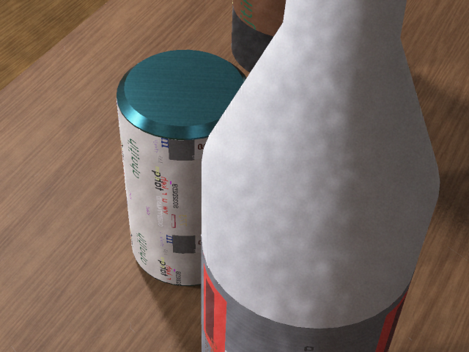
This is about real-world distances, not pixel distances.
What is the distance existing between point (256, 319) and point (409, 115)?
0.276ft

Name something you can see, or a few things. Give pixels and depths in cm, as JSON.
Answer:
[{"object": "can", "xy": [170, 155], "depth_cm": 36.0}]

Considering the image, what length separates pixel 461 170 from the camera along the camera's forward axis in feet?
1.675

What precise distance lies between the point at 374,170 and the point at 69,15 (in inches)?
84.34

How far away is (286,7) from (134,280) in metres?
0.269

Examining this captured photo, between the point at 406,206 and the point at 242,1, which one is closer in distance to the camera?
the point at 406,206

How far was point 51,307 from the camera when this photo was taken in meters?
0.426

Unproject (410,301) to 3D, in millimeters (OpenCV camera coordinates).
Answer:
(100, 71, 436)

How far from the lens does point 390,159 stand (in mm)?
213

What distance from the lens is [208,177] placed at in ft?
0.778

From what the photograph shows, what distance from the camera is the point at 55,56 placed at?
583 mm

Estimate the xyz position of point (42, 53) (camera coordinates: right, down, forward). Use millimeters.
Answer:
(-528, -335, 2109)

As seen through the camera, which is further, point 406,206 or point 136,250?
point 136,250

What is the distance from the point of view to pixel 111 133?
525mm

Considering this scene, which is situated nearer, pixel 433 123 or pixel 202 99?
pixel 202 99

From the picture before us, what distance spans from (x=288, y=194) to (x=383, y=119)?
0.109ft

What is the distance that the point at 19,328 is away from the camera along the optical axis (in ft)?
1.364

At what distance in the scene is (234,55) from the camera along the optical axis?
0.588 m
